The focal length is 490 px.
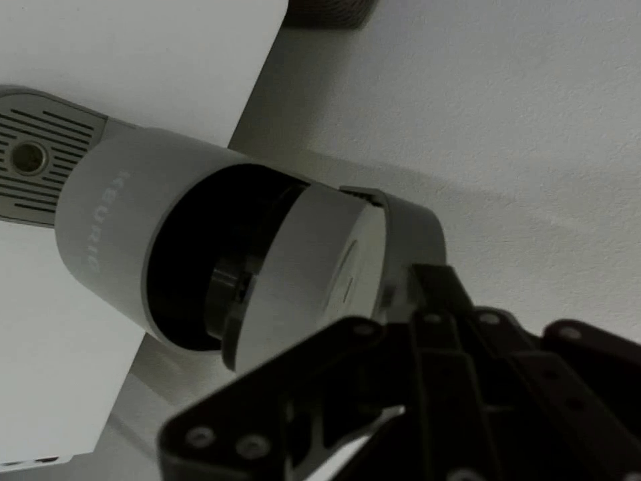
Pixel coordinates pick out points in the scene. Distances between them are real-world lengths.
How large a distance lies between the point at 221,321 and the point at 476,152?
54.6cm

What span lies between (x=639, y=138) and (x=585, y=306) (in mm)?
209

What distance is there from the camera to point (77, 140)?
1.437 ft

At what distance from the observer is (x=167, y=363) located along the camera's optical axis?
2.691 ft

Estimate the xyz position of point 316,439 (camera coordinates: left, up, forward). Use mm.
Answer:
(1, -43, 106)

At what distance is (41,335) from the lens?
1.612 feet

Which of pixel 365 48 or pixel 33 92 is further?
pixel 365 48

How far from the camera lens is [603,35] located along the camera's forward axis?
2.005ft

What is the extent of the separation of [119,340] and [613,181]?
60.3 centimetres

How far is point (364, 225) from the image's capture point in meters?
0.21

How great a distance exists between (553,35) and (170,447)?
0.73 m

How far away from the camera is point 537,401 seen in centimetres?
8.8

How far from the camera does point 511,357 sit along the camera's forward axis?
0.10 metres

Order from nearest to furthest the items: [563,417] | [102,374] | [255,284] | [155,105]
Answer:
[563,417] < [255,284] < [155,105] < [102,374]

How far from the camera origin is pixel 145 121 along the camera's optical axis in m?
0.50

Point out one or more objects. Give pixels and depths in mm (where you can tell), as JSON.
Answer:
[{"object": "arched lid handle", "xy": [415, 227]}, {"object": "wall", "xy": [588, 167], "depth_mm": 586}]

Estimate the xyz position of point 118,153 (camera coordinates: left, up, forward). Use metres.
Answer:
(0.103, 0.045, 0.259)

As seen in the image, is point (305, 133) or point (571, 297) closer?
point (571, 297)
